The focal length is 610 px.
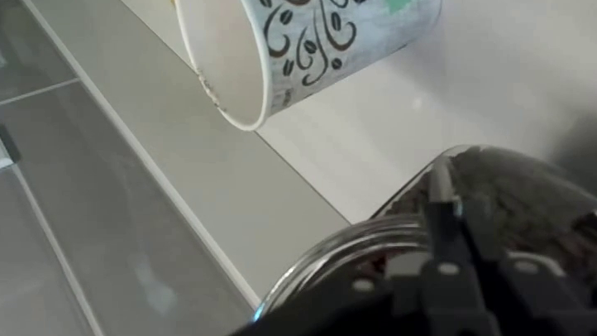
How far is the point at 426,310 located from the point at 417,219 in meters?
0.097

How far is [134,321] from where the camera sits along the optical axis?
1.463ft

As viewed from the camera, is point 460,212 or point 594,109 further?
point 594,109

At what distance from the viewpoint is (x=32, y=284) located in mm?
476

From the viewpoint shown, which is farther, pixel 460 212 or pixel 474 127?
pixel 474 127

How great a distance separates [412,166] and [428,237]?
0.246 meters

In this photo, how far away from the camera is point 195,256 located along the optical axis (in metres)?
0.487

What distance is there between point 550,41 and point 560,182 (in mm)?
76

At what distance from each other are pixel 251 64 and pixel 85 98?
0.400 metres

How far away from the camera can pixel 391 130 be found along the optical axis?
1.293 ft

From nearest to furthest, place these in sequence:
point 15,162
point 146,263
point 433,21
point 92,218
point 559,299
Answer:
point 559,299 → point 433,21 → point 146,263 → point 92,218 → point 15,162

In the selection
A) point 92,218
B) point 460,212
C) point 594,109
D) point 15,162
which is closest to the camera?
point 460,212

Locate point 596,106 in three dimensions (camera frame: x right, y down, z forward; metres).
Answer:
(0.129, -0.027, 0.255)

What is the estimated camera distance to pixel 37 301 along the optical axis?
46.5 centimetres

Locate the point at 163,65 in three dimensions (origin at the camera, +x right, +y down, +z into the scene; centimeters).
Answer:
(-15.0, -11.4, 69.5)

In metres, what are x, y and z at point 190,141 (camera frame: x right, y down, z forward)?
(-0.103, -0.025, 0.587)

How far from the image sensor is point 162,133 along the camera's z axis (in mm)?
599

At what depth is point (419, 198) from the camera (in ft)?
0.742

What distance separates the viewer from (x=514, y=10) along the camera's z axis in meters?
0.274

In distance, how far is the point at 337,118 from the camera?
450 mm

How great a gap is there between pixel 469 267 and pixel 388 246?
74mm

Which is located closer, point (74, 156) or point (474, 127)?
point (474, 127)

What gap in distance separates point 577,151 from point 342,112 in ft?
0.642
